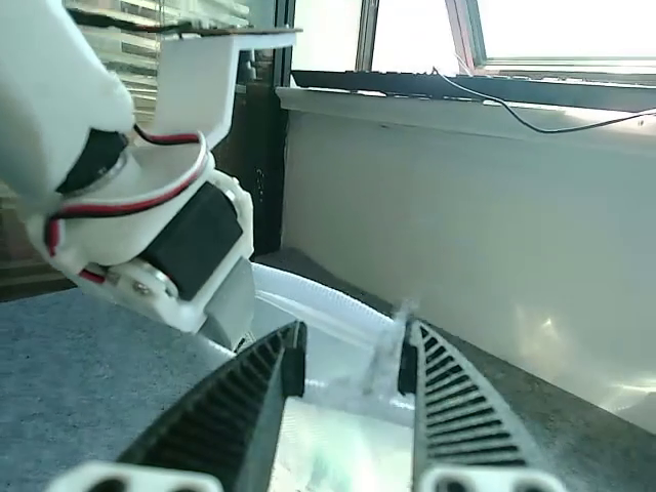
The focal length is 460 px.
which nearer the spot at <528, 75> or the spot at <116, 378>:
spot at <116, 378>
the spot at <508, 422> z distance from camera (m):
0.088
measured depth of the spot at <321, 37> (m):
0.745
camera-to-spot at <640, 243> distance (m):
0.401
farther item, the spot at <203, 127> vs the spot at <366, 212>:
spot at <366, 212>
